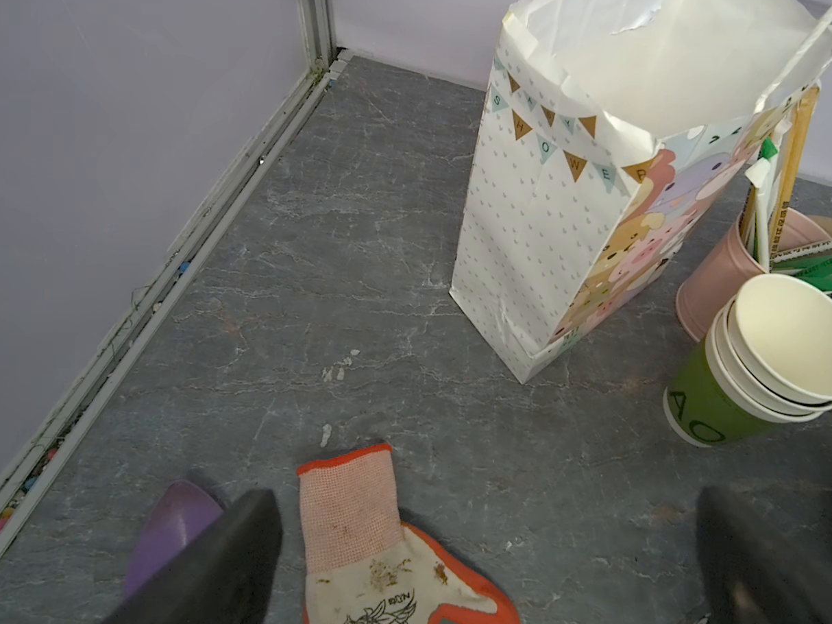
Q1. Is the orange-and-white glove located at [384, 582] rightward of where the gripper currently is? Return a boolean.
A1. False

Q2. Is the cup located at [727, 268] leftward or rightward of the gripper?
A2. Right

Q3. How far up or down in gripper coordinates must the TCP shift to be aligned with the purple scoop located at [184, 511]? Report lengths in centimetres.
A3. Down by 19.9 cm

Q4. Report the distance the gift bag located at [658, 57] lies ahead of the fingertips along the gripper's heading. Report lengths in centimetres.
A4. 36.8 cm

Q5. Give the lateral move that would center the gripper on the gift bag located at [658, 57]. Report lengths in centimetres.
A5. Right by 15.9 cm

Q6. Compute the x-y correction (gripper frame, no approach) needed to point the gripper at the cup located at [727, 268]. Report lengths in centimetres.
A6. Right by 22.3 cm / down by 10.7 cm

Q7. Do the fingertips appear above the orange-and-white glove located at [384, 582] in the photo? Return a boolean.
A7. True

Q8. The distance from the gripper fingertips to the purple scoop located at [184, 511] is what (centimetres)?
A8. 31.6 cm

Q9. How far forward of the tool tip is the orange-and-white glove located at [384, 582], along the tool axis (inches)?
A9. 4.7 in

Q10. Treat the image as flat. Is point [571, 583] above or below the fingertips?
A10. Below

